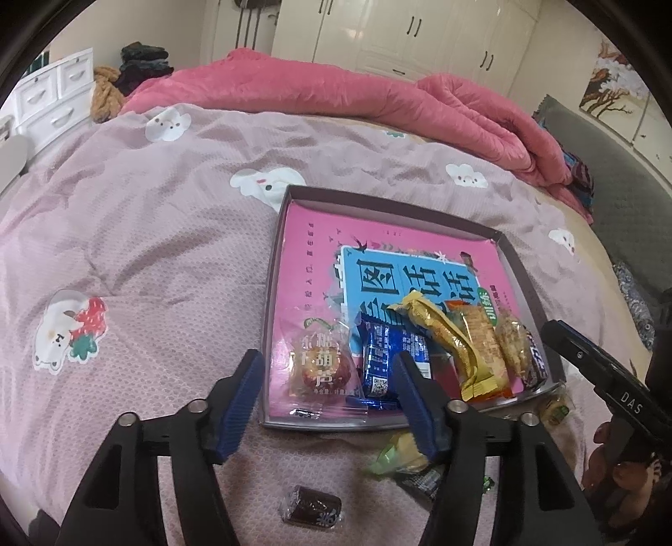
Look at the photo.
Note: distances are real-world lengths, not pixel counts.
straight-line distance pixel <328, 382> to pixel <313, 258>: 0.127 m
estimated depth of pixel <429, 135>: 0.601 m
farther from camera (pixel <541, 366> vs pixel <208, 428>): pixel <541, 366>
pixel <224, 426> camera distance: 0.067 m
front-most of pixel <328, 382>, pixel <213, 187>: pixel <328, 382>
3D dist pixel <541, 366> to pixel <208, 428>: 0.292 m
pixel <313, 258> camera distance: 0.239 m
